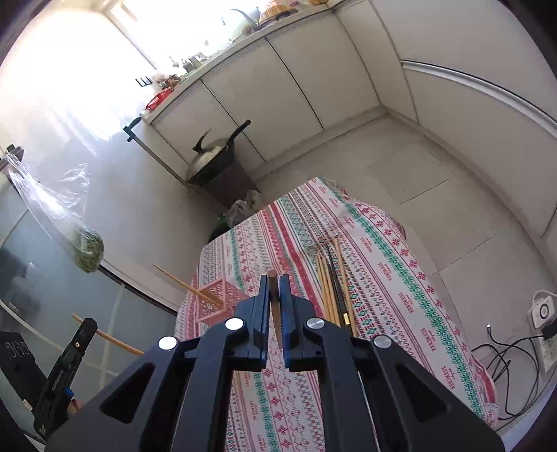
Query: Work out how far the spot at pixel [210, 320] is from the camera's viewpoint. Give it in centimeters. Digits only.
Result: 35
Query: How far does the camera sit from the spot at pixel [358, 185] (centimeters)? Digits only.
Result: 85
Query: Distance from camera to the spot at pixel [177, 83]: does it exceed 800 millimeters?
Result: Yes
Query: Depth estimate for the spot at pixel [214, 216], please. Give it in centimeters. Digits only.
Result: 125
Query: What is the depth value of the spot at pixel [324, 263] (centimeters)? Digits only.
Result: 40
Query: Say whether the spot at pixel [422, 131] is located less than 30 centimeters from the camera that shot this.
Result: No
